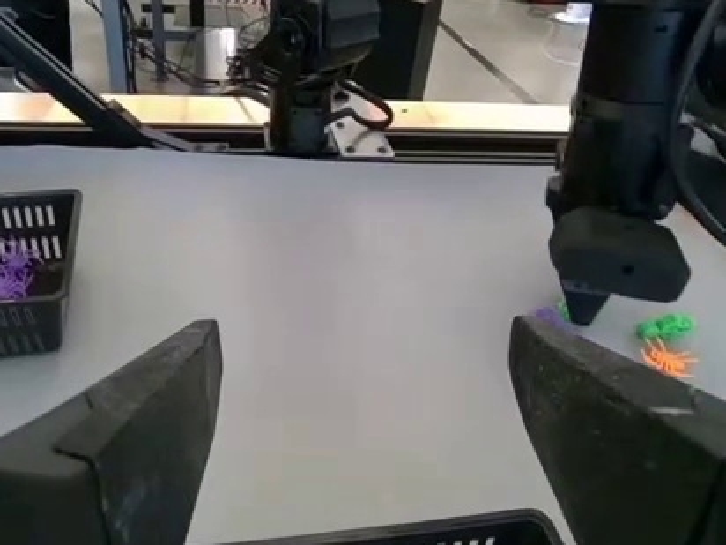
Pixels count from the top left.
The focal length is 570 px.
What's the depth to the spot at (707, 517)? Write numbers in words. seven centimetres
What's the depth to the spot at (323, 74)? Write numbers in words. forty-eight centimetres
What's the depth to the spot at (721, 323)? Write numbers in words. forty-three centimetres
